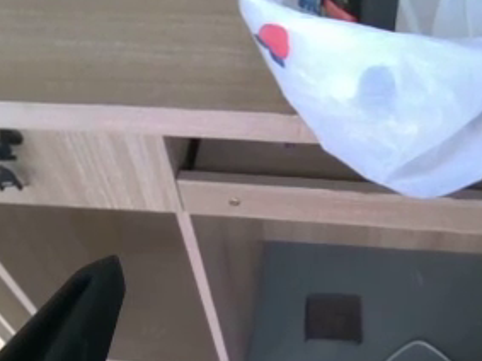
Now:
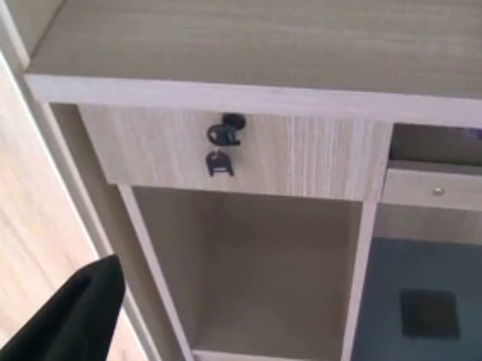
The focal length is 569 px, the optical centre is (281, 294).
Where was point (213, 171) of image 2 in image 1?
[2, 185]
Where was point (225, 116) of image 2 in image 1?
[0, 132]
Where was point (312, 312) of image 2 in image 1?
[201, 319]
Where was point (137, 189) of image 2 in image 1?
out of view
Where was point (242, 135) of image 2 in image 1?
[20, 150]
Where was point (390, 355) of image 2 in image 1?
[289, 360]
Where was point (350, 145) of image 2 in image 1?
[130, 157]
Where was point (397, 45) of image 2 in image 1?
[164, 57]
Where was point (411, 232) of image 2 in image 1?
[319, 236]
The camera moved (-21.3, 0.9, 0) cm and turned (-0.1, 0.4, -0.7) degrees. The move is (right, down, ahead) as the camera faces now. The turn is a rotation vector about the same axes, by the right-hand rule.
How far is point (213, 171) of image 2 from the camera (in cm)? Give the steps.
Match in image 1: (2, 185)
Lens distortion: small
Without the rotation = (2, 185) rotated by (0.1, -0.4, 0.7) degrees = (-2, 180)
Parallax in x = -2 - 213 = -215 px
Pixels from centre = -2 - 281 = -283 px
Depth = (focal length * move right - pixels from centre * move ahead) / parallax = (569 * (-21.3) - (-283) * 0) / (-215) = (-12119.7 - 0) / (-215) = -12119.7 / (-215) = 56.4 cm
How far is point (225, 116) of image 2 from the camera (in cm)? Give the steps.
Match in image 1: (0, 132)
Lens distortion: small
Without the rotation = (0, 132) rotated by (0.1, -0.4, 0.7) degrees = (-3, 127)
Parallax in x = -3 - 225 = -228 px
Pixels from centre = -3 - 281 = -284 px
Depth = (focal length * move right - pixels from centre * move ahead) / parallax = (569 * (-21.3) - (-284) * 0) / (-228) = (-12119.7 - 0) / (-228) = -12119.7 / (-228) = 53.2 cm
